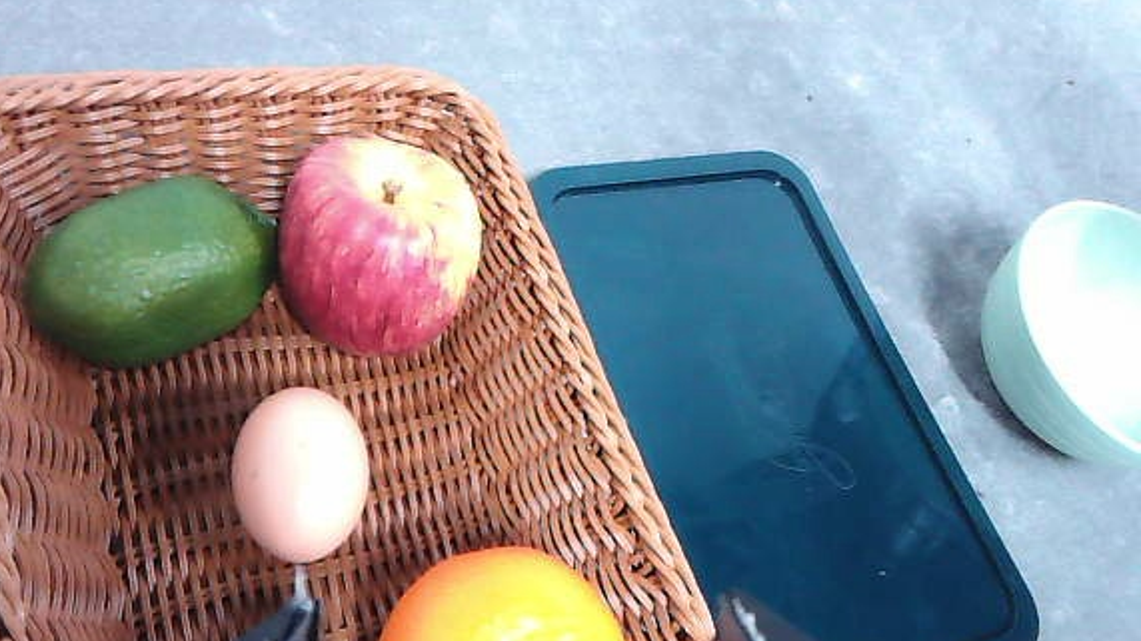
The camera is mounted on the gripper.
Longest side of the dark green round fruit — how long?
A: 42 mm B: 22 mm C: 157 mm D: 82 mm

D

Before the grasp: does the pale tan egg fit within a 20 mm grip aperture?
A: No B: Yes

A

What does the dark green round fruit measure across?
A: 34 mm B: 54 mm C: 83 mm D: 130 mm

B

